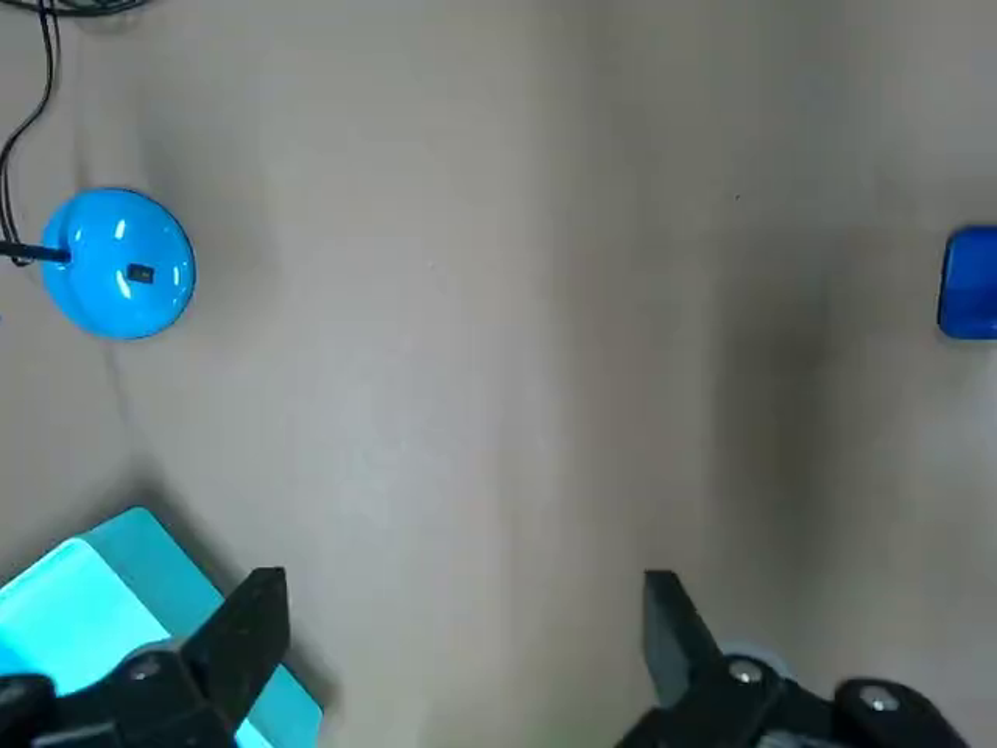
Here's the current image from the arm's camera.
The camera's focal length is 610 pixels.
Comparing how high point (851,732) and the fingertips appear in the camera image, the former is lower.
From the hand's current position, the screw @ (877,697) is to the right.
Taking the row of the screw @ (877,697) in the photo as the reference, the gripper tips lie above it.
